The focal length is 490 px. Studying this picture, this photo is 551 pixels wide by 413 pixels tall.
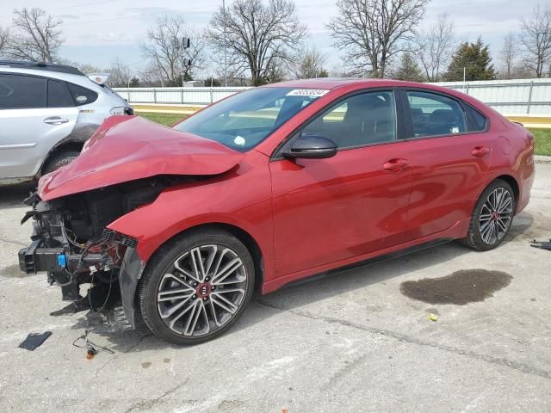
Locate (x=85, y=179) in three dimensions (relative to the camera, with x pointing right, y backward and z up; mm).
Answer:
(-1113, -2852, 159)

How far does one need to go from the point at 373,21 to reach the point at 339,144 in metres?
52.2

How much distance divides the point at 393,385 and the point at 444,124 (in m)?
2.44

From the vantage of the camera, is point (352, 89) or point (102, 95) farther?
point (102, 95)

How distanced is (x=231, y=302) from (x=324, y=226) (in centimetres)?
83

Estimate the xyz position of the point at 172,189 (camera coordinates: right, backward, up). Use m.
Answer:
(-0.61, -2.91, 0.10)

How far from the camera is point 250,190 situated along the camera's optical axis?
3.07 metres

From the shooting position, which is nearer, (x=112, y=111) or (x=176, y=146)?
(x=176, y=146)

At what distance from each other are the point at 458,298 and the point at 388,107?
1.60 meters

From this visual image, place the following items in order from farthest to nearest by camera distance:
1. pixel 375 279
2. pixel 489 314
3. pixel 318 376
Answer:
pixel 375 279, pixel 489 314, pixel 318 376

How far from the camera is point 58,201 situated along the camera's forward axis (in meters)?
3.01

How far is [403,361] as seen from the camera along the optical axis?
2.92 metres

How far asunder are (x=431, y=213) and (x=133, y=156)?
2486 mm

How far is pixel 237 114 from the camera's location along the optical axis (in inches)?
154

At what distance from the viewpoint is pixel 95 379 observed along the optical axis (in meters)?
2.76

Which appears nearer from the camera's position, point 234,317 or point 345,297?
point 234,317

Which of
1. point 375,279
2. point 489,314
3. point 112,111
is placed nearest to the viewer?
point 489,314

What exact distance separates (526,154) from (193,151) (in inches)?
140

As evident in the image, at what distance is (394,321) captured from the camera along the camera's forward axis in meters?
3.42

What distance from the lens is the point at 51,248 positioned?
3.00 meters

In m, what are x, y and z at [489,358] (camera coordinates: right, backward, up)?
(1.29, -2.94, -0.92)

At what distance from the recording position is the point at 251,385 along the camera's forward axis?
8.89 feet

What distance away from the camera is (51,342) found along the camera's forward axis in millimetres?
3172
